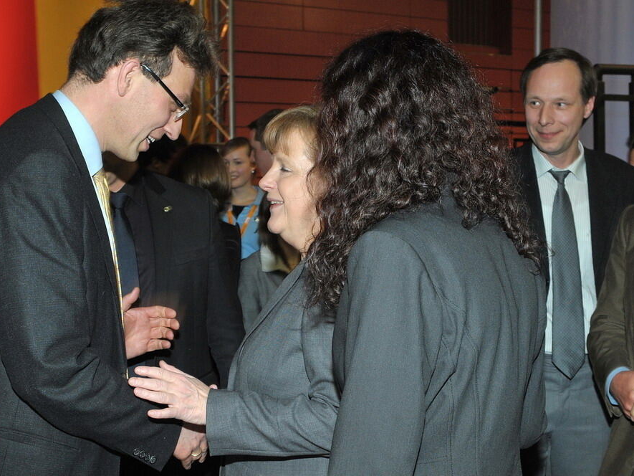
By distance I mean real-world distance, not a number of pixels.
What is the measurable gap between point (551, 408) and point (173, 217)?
1486 mm

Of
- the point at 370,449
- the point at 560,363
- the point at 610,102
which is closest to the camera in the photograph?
the point at 370,449

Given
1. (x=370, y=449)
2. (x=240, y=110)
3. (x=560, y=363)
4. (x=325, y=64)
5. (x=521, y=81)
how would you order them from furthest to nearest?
(x=240, y=110) → (x=521, y=81) → (x=560, y=363) → (x=325, y=64) → (x=370, y=449)

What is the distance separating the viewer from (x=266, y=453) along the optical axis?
1418 millimetres

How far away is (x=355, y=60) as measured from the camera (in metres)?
1.25

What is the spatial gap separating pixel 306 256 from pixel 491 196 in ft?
1.42

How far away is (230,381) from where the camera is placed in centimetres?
163

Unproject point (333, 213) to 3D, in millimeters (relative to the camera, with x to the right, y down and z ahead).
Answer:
(30, -43, 1219)

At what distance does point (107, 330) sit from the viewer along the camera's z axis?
62.4 inches

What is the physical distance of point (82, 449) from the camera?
1.56m

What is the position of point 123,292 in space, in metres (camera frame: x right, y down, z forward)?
(-0.63, 0.18, 2.20)

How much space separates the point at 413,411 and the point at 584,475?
1600 mm

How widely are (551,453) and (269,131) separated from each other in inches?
61.7

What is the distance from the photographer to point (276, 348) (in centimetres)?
151

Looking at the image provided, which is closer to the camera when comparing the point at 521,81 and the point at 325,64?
the point at 325,64

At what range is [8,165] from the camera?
1.42 meters

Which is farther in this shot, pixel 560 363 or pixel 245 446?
pixel 560 363

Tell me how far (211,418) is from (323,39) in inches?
305

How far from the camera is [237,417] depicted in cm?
141

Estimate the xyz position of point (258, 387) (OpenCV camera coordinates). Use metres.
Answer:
(-0.13, 0.34, 1.52)

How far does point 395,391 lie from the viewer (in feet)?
3.52

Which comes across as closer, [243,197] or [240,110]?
[243,197]

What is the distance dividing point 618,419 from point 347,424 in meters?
1.31
